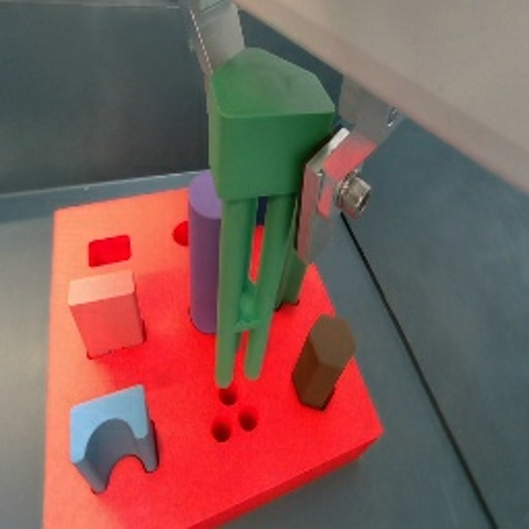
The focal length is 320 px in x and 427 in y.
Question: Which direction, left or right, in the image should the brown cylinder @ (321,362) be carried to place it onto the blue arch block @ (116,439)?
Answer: Left

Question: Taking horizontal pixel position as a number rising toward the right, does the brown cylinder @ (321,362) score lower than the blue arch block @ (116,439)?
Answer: No

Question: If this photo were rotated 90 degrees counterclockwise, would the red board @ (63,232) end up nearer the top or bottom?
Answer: Bottom

